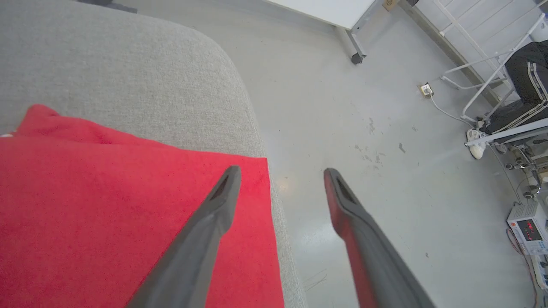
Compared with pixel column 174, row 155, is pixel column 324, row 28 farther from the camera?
yep

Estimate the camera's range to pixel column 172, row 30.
roughly 287 millimeters

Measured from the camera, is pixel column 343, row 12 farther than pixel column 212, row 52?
yep

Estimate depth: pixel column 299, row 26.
roughly 1113 millimeters

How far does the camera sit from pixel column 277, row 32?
roughly 1000 millimeters

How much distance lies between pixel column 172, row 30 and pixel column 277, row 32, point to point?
roughly 836 millimeters

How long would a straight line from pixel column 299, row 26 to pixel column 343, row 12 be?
roughly 234 millimeters

